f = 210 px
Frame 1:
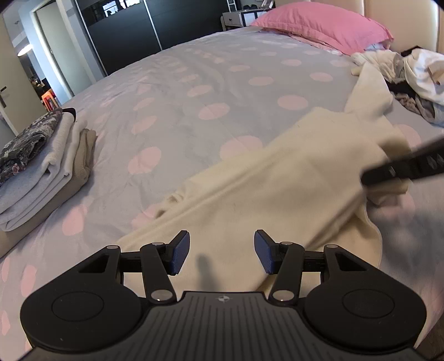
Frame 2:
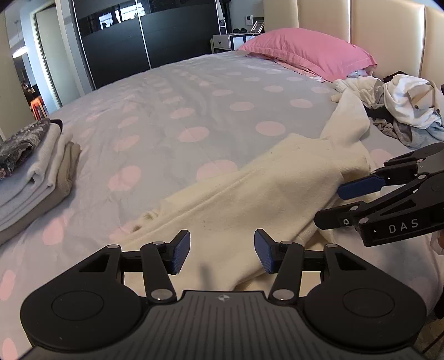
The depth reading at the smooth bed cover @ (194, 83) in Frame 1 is 59.1 centimeters.
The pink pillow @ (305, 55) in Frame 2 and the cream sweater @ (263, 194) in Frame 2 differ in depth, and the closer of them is the cream sweater.
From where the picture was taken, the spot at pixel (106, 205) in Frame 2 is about 33.1 centimeters away.
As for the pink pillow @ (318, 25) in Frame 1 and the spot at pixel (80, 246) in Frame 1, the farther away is the pink pillow @ (318, 25) in Frame 1.
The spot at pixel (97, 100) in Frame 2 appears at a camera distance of 91.5 centimeters.
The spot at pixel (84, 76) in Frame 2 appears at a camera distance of 170.3 centimeters.
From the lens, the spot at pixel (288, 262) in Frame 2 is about 8.1 centimeters away.
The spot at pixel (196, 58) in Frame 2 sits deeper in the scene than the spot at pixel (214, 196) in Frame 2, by 110.0 centimeters.
